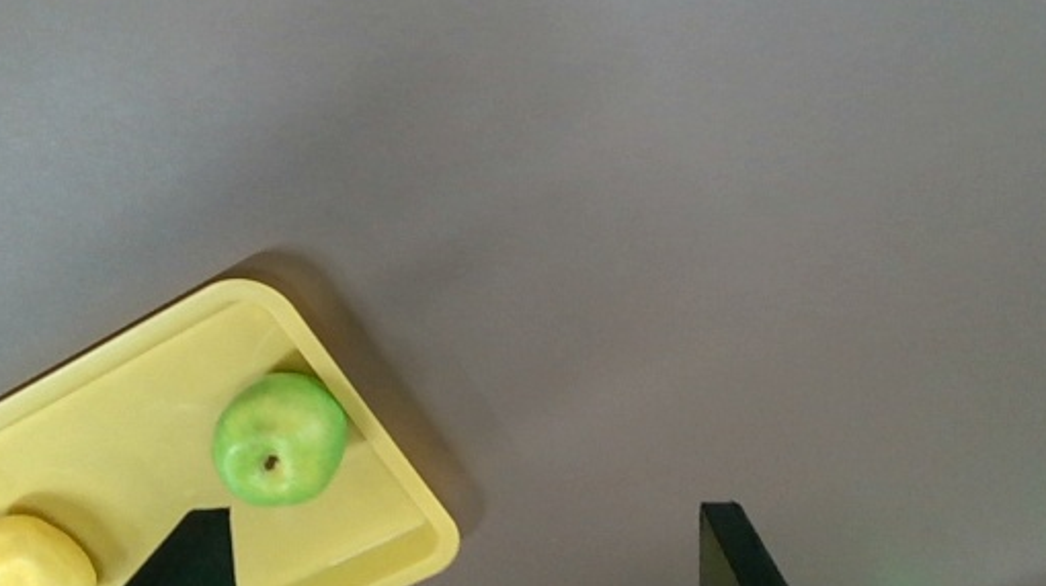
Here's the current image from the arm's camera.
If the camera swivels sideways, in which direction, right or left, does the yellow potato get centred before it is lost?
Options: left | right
left
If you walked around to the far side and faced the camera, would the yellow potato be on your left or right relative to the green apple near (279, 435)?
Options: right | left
right
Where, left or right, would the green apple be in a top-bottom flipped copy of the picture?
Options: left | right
left
